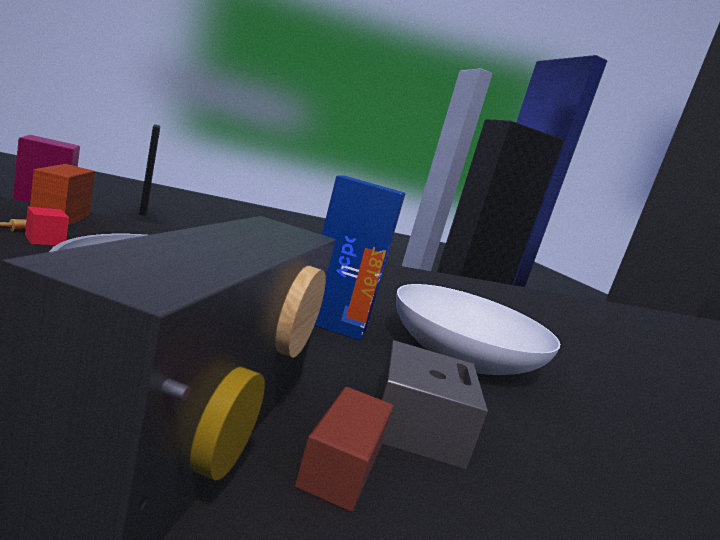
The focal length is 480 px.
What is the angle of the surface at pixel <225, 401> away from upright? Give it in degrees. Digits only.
52
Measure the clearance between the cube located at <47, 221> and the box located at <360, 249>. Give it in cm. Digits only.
23.3
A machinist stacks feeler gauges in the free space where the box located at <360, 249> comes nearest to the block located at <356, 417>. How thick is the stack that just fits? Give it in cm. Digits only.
14.2
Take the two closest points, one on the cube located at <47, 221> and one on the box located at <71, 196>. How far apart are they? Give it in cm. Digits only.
2.9
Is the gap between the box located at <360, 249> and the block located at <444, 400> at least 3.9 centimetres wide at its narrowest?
yes
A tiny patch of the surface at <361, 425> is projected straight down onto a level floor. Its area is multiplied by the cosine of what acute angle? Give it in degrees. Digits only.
0
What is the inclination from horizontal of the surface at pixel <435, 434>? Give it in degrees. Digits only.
90
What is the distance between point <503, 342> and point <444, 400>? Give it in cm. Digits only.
23.3
